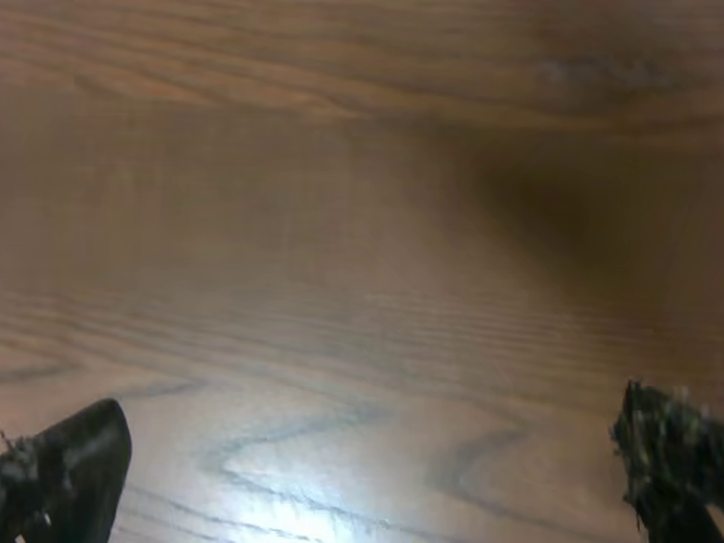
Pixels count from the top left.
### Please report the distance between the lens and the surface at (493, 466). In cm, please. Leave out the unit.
28.4

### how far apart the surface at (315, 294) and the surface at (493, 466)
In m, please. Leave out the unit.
0.146

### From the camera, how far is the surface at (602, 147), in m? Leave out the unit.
0.303

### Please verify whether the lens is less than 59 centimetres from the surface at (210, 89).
Yes

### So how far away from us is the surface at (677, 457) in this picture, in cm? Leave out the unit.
7.6

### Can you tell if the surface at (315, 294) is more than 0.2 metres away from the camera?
Yes

